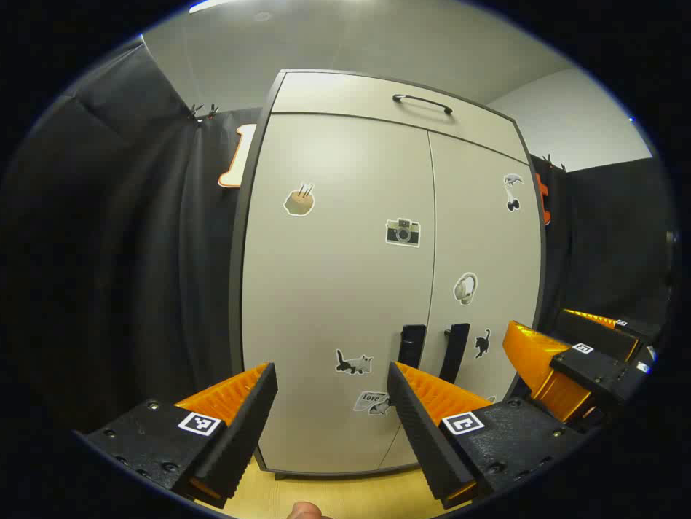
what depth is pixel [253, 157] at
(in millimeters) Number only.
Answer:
282
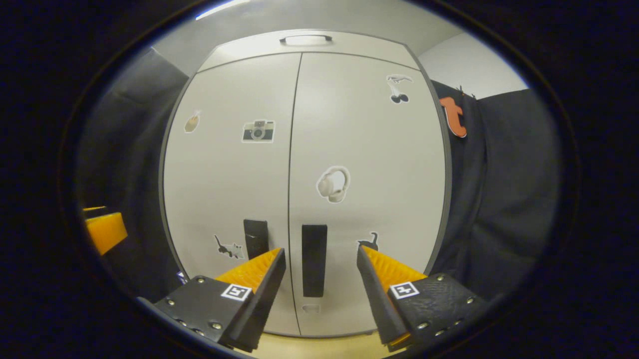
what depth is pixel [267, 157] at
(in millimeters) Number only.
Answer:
187
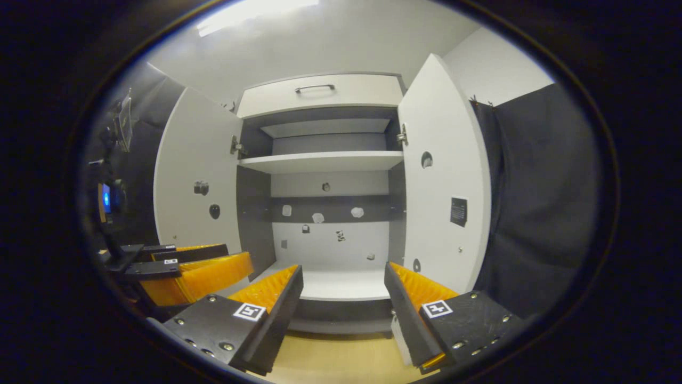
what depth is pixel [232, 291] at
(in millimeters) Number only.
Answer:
310
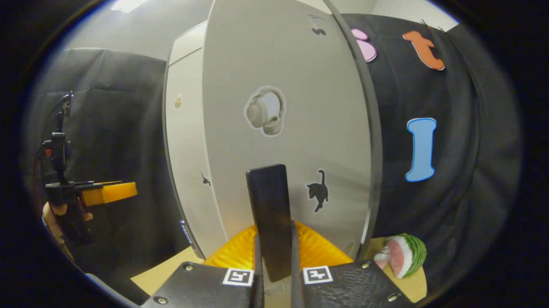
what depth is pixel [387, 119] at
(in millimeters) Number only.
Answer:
535
